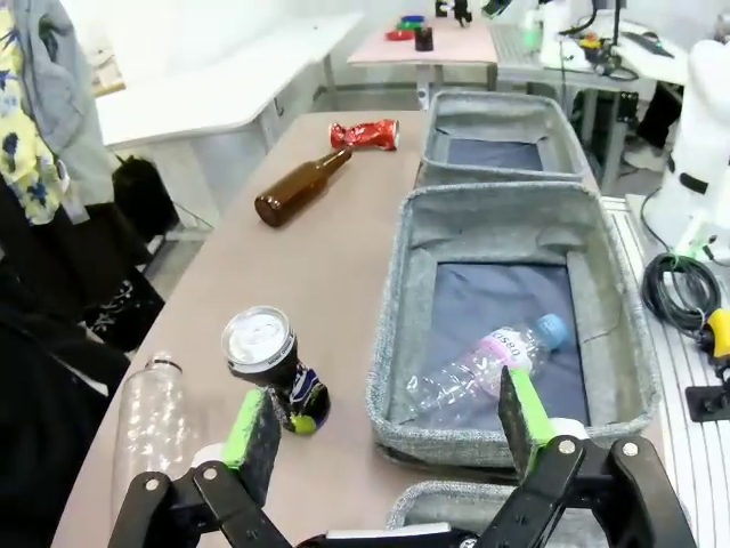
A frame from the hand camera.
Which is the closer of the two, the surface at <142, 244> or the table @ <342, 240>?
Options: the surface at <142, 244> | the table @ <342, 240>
the table @ <342, 240>
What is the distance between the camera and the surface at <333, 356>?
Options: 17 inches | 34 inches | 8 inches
17 inches
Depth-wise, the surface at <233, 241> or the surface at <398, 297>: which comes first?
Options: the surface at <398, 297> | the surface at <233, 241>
the surface at <398, 297>
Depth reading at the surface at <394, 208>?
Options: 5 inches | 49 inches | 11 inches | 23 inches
23 inches
